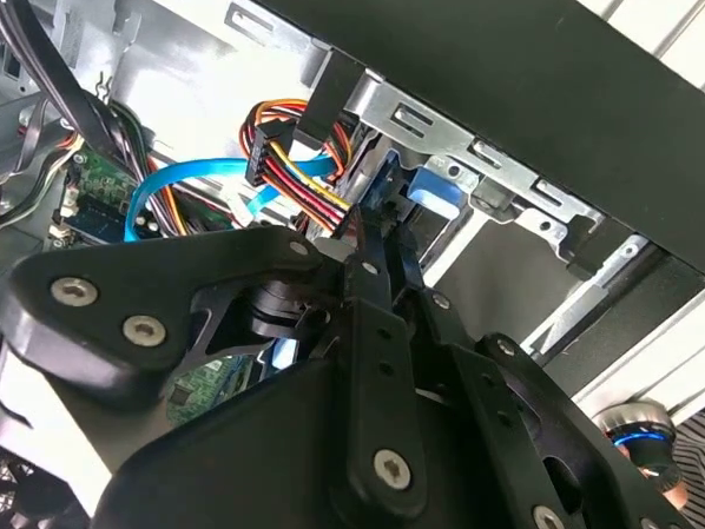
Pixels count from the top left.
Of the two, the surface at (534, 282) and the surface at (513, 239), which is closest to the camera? surface at (534, 282)
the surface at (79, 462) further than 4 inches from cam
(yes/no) No.
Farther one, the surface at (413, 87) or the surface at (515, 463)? surface at (413, 87)
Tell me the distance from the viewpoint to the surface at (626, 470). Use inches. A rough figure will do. 4
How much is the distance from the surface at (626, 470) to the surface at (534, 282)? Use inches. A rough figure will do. 4
